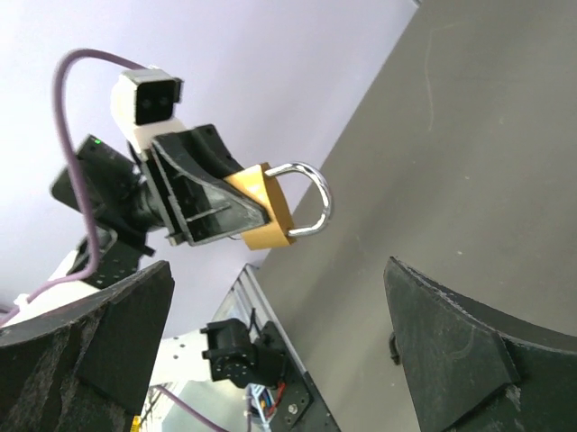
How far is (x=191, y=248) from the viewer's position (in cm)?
81.0

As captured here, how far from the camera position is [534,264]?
0.367 metres

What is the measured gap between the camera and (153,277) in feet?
0.414

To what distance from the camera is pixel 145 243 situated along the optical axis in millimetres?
399

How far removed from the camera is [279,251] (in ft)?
2.573

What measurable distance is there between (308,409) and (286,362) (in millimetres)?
88

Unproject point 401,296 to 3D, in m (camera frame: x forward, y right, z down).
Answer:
(0.129, 0.042, 0.029)

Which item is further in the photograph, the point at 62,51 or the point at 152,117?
the point at 62,51

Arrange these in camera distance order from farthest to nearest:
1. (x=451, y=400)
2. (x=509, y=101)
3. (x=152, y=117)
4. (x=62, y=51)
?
1. (x=62, y=51)
2. (x=509, y=101)
3. (x=152, y=117)
4. (x=451, y=400)

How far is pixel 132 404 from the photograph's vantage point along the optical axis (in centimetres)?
10.9

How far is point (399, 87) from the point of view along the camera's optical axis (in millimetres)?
670

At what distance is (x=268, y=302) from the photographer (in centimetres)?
73.9

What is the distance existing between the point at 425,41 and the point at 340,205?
350 mm

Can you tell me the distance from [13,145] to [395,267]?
72.2cm

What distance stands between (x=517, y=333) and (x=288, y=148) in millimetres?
743

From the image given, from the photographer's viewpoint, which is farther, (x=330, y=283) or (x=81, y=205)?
(x=330, y=283)

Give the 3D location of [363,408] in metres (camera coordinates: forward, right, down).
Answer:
(0.460, 0.099, 0.249)

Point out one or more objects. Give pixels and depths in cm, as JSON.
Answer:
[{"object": "padlock", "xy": [279, 209], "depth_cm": 27.0}]
